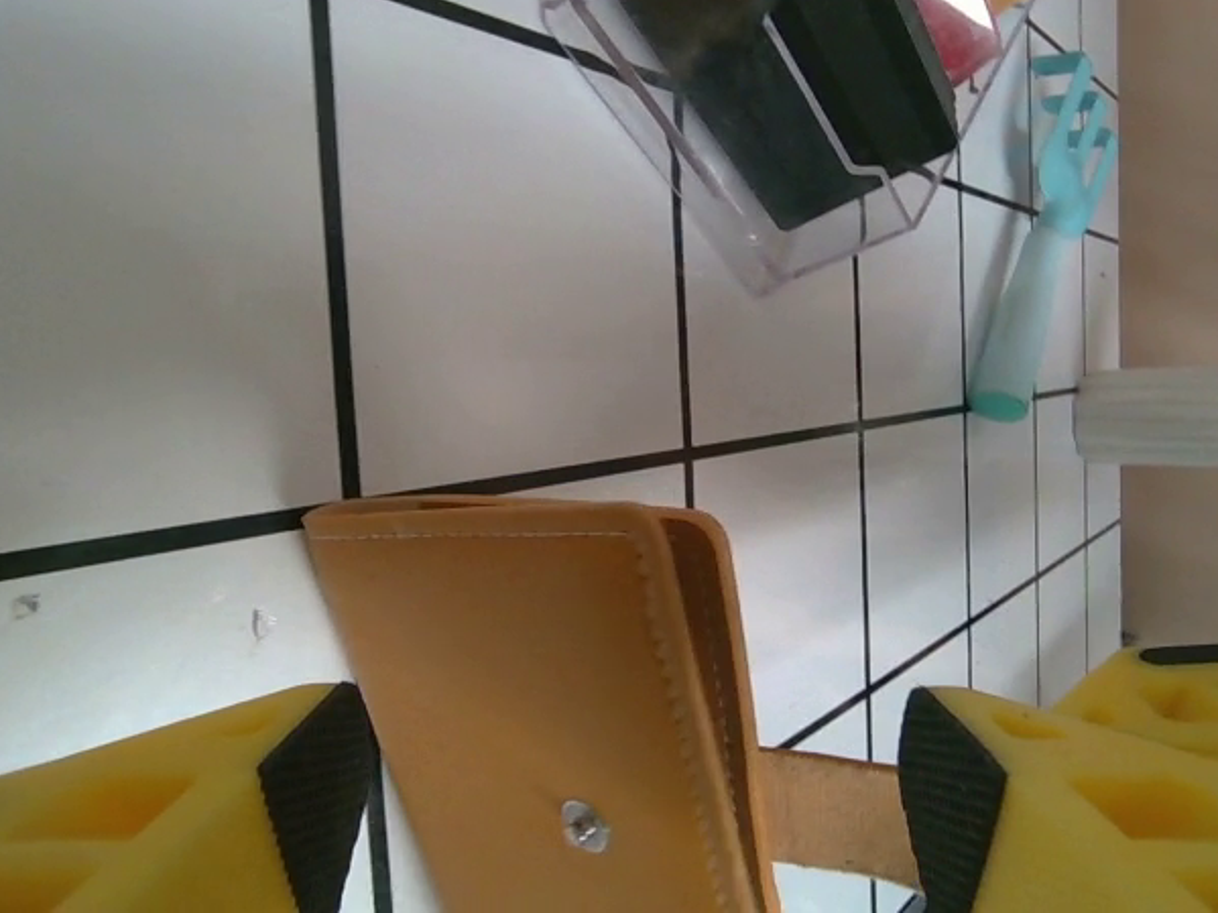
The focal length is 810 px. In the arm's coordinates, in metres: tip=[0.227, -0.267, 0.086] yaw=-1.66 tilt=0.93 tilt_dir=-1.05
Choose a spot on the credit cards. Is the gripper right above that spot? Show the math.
Credit cards: at (830, 62)
Going straight down, the gripper lands at: (354, 632)
Offset right in the image ≈ 0.104 m
Offset up in the image ≈ 0.125 m
Image right, in the arm's axes = (cos(yaw), sin(yaw)) = (cos(-1.66), sin(-1.66)) = (-0.089, -0.996)
Image up, in the arm's axes = (-sin(yaw), cos(yaw)) = (0.996, -0.089)
Move = offset right × image right + offset up × image up = 0.104 × (-0.089, -0.996) + 0.125 × (0.996, -0.089) = (0.115, -0.115) m
New position = tip + move = (0.227, -0.267) + (0.115, -0.115) = (0.342, -0.382) m
Distance to move = √(0.115² + (-0.115)²) = 0.163 m
Lined up (within 0.02 m)? 0.163 ≥ 0.02, so no
